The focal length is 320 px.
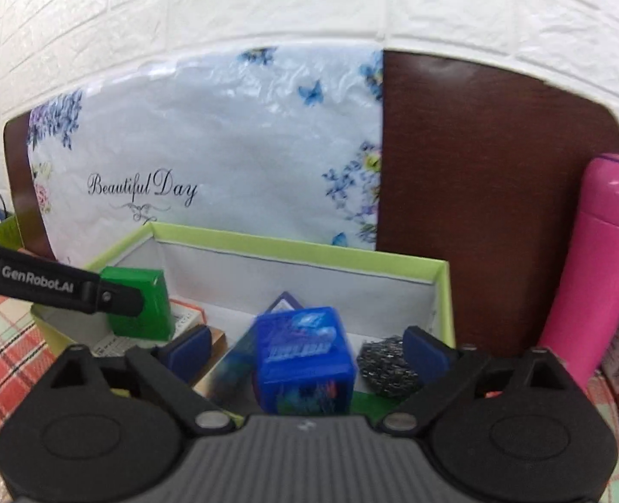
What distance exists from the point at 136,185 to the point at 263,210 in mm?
148

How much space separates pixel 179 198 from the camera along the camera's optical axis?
0.915ft

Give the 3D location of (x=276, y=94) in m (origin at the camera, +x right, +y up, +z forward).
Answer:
(-0.025, 0.116, 0.217)

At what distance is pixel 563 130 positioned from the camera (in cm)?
16.6

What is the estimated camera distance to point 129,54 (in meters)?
0.25

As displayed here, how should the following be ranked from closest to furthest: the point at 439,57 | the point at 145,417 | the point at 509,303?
the point at 145,417, the point at 439,57, the point at 509,303

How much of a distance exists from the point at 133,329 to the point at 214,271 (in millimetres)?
95

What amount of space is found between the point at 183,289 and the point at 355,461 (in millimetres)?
311

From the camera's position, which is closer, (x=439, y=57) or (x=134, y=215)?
(x=439, y=57)

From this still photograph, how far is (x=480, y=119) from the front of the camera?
0.18m

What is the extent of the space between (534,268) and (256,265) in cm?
23.7

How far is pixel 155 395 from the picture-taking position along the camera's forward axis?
0.06 meters

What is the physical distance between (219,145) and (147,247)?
13.1 cm

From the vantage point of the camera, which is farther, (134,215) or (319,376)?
(134,215)

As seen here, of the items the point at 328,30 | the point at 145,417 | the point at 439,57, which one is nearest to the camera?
the point at 145,417

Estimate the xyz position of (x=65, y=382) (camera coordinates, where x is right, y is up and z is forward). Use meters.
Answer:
(-0.066, -0.035, 0.062)

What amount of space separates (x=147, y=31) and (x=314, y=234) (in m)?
0.27

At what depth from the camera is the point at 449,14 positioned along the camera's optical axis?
17.4cm

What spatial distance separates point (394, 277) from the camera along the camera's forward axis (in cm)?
24.0

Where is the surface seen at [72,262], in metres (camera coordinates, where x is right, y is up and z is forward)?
(-0.362, -0.017, 0.391)

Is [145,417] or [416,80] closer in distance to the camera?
[145,417]

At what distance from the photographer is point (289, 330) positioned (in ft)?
0.61

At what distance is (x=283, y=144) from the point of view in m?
0.23
